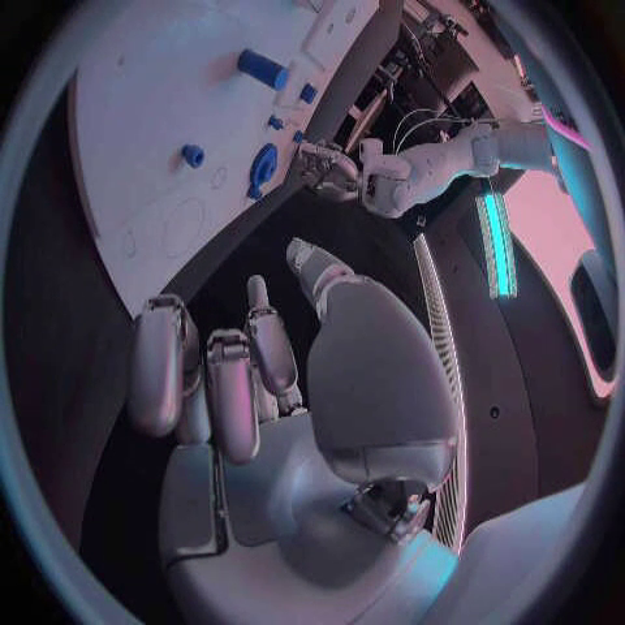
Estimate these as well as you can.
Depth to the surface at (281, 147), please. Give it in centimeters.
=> 27.0cm
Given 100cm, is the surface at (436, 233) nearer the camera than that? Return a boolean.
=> False
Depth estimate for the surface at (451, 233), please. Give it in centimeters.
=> 178.1cm
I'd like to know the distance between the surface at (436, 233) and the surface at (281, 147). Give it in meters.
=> 2.717m
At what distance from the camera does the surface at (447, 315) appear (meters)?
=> 1.487m
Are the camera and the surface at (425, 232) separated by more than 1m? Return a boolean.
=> True
